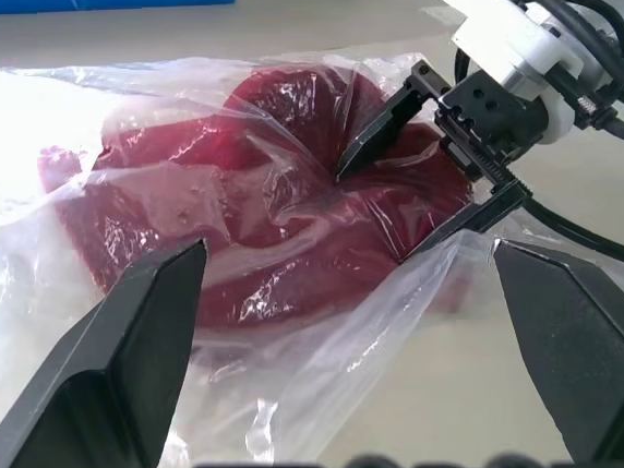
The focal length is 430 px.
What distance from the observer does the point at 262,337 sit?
0.165 metres

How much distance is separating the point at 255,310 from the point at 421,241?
91mm

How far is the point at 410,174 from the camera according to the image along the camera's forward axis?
237 mm

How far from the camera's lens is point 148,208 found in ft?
0.510

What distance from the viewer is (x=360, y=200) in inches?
8.22

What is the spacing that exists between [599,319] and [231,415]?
4.74 inches

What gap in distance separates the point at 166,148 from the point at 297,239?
6.7 cm

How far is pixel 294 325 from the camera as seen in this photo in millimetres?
170

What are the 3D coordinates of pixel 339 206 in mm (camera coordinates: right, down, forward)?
(13, -13, 204)

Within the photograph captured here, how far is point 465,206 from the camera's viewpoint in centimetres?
21.3

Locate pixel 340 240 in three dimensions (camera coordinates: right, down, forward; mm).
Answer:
(13, 3, 189)

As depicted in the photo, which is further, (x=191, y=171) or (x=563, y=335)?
(x=191, y=171)

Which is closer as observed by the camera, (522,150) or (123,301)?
(123,301)

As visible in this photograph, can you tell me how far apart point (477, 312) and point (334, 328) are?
7.9 centimetres

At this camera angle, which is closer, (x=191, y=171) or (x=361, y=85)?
(x=191, y=171)

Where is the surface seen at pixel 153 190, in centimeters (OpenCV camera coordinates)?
(-6.1, -1.7, 16.4)

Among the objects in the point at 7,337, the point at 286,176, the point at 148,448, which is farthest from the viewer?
the point at 286,176

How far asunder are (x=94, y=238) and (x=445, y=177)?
17.8cm

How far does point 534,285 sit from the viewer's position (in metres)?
0.086

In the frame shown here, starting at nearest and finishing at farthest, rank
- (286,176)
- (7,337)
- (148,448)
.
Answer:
(148,448)
(7,337)
(286,176)

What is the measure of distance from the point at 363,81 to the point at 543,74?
102 mm

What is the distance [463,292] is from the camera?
21.4cm

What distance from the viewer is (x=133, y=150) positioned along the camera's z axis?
0.578 feet
